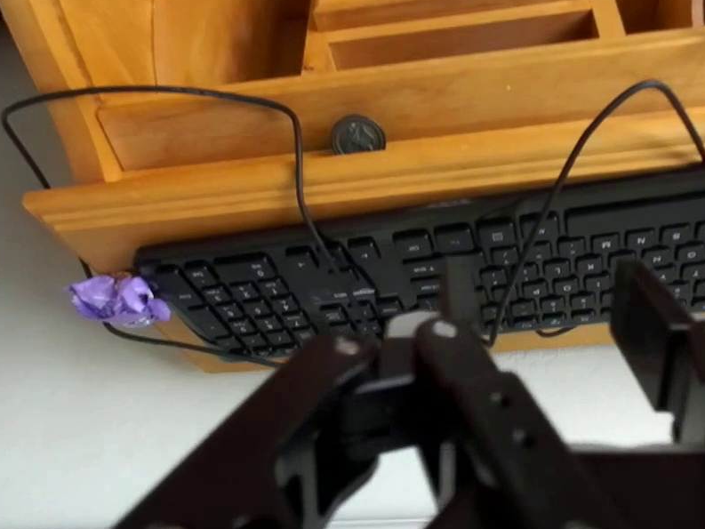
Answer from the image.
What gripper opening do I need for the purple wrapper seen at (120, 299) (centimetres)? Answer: roughly 3.0 centimetres
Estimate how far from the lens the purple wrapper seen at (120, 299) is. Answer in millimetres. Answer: roughly 391 millimetres
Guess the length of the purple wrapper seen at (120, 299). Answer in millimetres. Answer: roughly 62 millimetres
